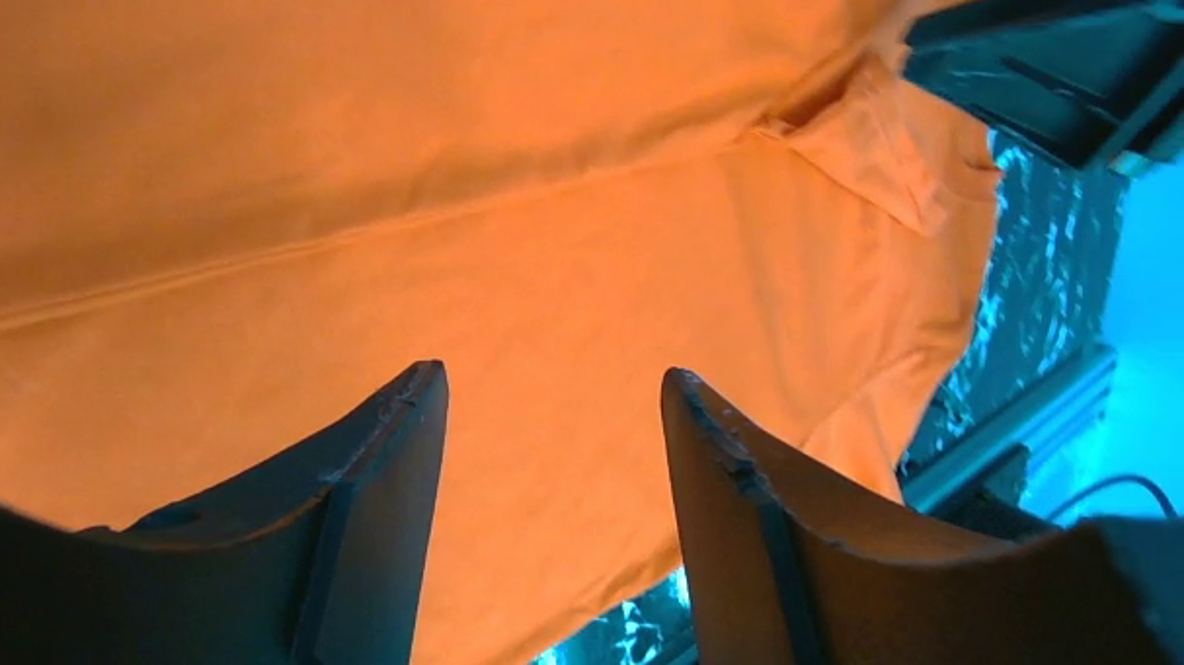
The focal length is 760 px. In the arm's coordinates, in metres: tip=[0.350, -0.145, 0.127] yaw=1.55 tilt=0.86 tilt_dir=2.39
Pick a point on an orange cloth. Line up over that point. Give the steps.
Orange cloth: pixel (318, 100)
Going straight down, the gripper lands at: (332, 264)
Gap right in the picture ~ -0.003 m
Gap up in the picture ~ 0.050 m
Picture right, in the arm's axes = (cos(yaw), sin(yaw)) = (cos(1.55), sin(1.55)) = (0.021, 1.000)
Picture up, in the arm's axes = (-sin(yaw), cos(yaw)) = (-1.000, 0.021)
Move = gap right * picture right + gap up * picture up = -0.003 * (0.021, 1.000) + 0.050 * (-1.000, 0.021) = (-0.050, -0.002) m
Goal = tip + move = (0.350, -0.145) + (-0.050, -0.002) = (0.300, -0.147) m
Length of the move = sqrt((-0.050)**2 + (-0.002)**2) = 0.050 m
Lined up before moving (within 0.02 m)? 0.050 >= 0.02, so no
